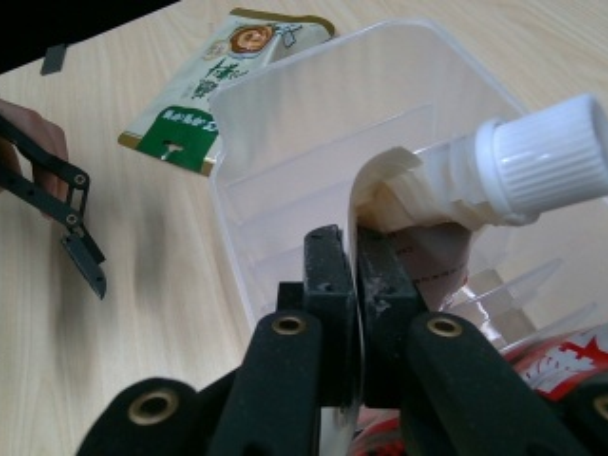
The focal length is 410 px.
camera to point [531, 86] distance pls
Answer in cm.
30.0 cm.
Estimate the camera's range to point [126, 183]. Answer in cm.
32.4 cm.
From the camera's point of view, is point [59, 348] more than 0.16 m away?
Yep.
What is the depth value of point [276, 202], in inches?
9.0 in.
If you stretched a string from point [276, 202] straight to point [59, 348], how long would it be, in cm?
17.0 cm.
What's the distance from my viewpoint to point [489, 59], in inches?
12.7 in.
